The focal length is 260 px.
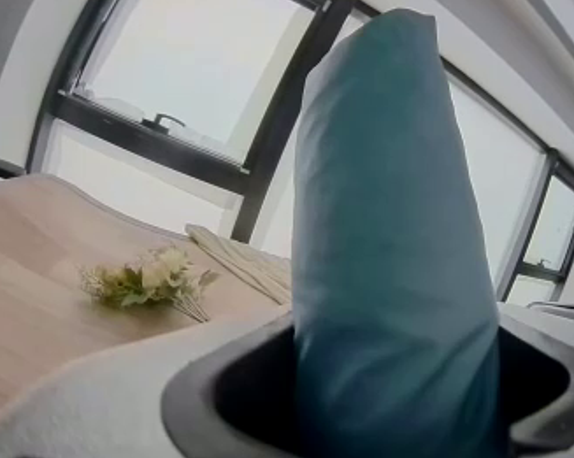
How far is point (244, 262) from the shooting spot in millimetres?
731

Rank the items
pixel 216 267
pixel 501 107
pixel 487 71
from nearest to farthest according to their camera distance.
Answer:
1. pixel 216 267
2. pixel 487 71
3. pixel 501 107

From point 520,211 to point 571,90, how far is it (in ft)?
2.909

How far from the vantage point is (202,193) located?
3.597 ft

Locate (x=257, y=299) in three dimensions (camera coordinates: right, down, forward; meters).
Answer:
(-0.068, 0.153, 0.614)

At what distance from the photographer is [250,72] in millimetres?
992

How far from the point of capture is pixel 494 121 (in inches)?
43.95

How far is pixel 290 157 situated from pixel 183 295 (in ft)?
2.464

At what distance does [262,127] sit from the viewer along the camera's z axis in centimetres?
98.5

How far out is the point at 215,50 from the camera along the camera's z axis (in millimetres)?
953

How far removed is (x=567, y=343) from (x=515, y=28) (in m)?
1.370

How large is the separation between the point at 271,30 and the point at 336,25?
0.880ft

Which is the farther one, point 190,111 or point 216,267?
point 190,111

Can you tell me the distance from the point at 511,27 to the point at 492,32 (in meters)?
0.152

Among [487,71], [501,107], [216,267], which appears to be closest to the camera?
[216,267]

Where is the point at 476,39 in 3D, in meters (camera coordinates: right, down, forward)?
(0.688, -0.742, 0.674)

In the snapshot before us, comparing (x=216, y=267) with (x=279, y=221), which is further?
(x=279, y=221)

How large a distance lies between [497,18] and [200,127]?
4.336 feet

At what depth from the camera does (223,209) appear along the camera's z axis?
1128mm

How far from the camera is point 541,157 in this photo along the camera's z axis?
47.10 inches

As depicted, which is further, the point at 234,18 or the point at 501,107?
the point at 501,107

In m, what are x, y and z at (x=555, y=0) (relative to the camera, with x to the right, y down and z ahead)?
(0.905, -0.830, 0.390)

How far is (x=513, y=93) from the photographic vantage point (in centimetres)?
86.6
